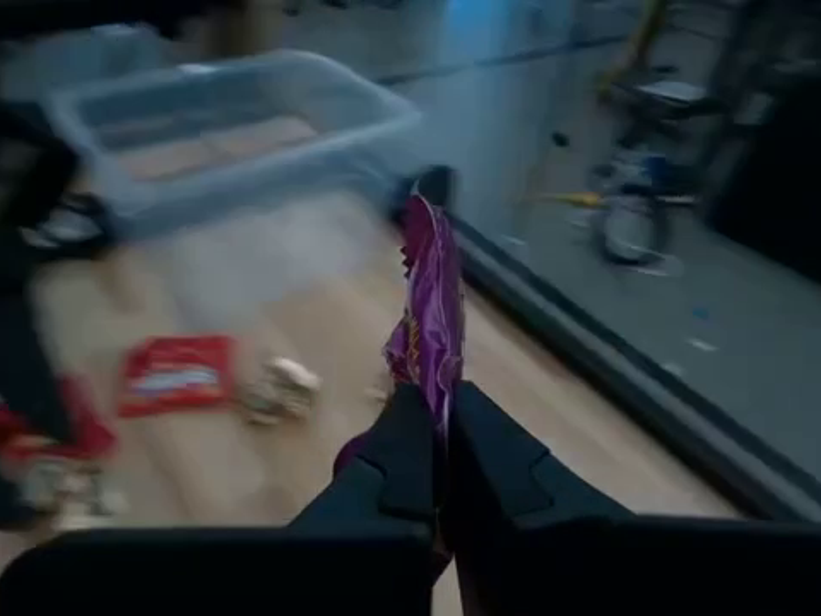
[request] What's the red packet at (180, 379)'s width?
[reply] Around 0.080 m, I'd say.
